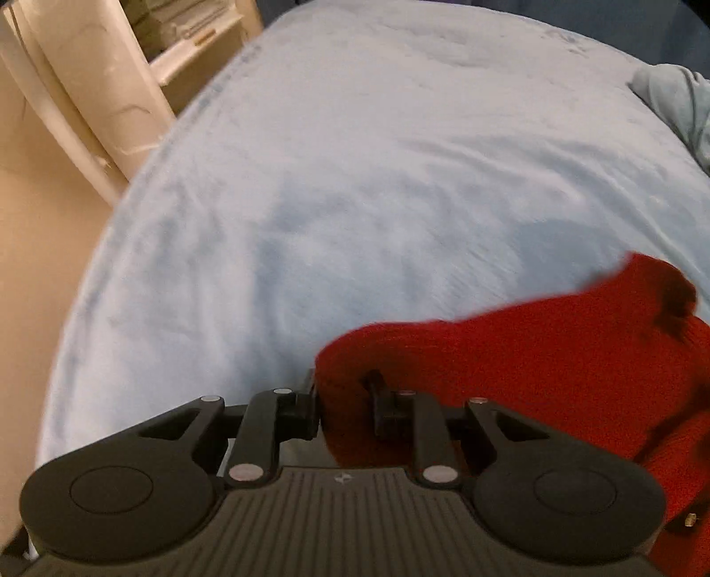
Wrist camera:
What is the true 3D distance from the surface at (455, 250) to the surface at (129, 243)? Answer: 28.7 centimeters
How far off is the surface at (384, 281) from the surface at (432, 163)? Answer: 13.3 centimeters
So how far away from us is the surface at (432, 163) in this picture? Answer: 27.5 centimeters
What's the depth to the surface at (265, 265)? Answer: 23.5 centimeters
